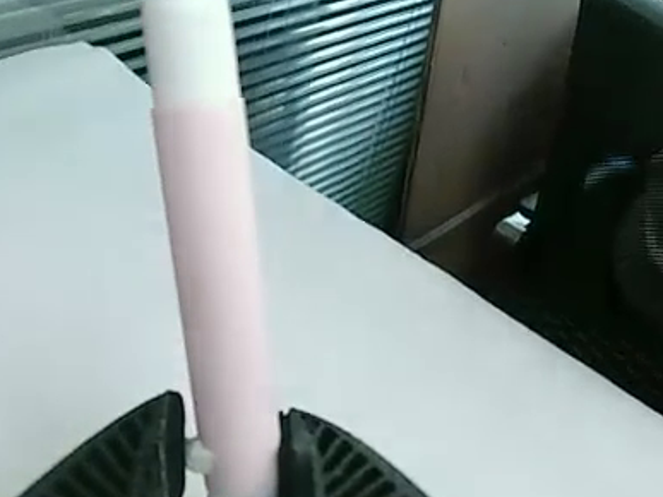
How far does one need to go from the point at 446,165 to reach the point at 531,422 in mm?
821

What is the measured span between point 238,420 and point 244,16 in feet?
2.925

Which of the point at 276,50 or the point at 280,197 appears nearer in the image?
the point at 280,197

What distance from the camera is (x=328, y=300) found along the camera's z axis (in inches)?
20.38

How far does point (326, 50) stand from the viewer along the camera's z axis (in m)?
1.092

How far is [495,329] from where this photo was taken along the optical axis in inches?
20.66

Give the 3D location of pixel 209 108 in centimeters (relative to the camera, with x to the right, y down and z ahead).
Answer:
(-1.9, -2.1, 11.8)

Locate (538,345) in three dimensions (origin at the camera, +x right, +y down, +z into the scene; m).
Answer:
(0.137, 0.064, 0.519)

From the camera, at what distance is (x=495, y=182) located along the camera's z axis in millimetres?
1347

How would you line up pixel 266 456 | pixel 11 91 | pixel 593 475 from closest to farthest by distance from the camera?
pixel 266 456 < pixel 593 475 < pixel 11 91

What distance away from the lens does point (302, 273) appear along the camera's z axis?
1.755ft

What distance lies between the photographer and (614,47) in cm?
56.9

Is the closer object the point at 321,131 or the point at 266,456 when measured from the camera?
the point at 266,456

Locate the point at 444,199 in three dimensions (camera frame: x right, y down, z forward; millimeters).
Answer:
(185, -79, 1295)

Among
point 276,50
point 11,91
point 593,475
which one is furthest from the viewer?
point 276,50

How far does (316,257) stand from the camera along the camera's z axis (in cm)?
55.0

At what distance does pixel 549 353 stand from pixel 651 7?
0.226 m

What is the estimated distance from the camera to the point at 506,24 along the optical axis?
1157 millimetres

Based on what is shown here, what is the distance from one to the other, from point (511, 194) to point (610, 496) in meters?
0.982

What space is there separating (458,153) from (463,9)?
23.4cm

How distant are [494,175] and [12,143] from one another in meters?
0.904

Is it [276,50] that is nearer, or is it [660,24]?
[660,24]

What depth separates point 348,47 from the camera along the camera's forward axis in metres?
1.122
